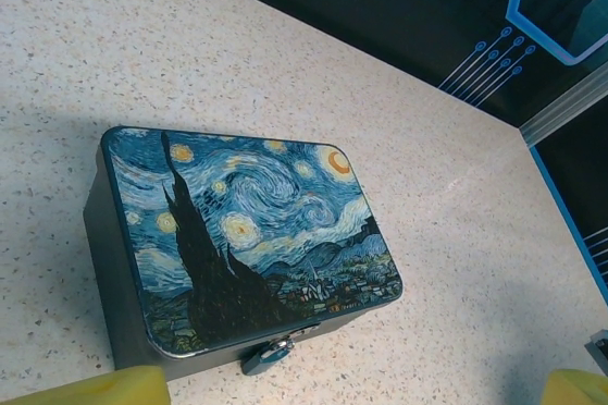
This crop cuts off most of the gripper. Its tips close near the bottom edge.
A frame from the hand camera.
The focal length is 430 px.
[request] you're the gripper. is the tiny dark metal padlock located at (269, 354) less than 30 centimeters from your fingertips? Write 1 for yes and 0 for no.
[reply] 1
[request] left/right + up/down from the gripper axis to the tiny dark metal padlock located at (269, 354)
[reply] left by 5.2 centimeters / down by 11.2 centimeters
